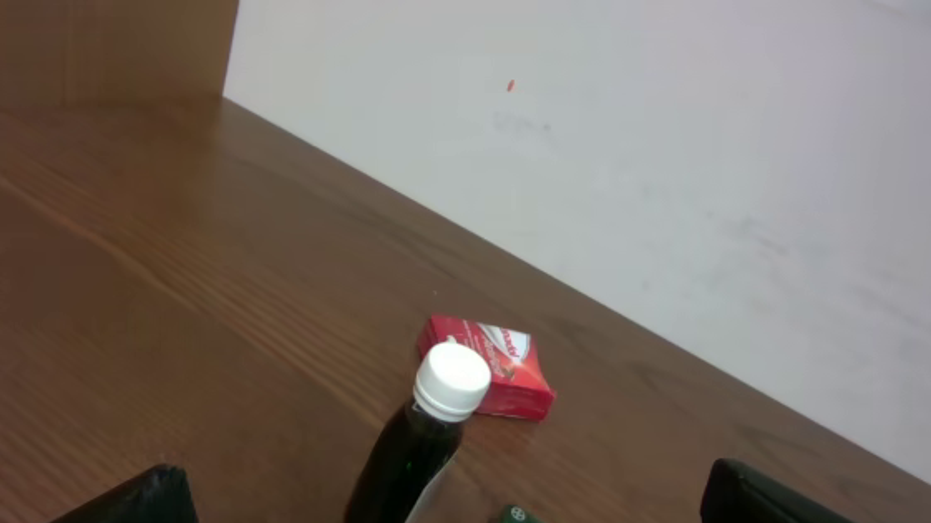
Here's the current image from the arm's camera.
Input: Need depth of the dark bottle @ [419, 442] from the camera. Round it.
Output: Its depth is about 23 centimeters.
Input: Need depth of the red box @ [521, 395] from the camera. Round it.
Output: Its depth is about 38 centimeters.
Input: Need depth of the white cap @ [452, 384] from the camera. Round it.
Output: Its depth is about 22 centimeters.
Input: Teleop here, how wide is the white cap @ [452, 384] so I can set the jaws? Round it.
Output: Somewhere near 3 centimeters.
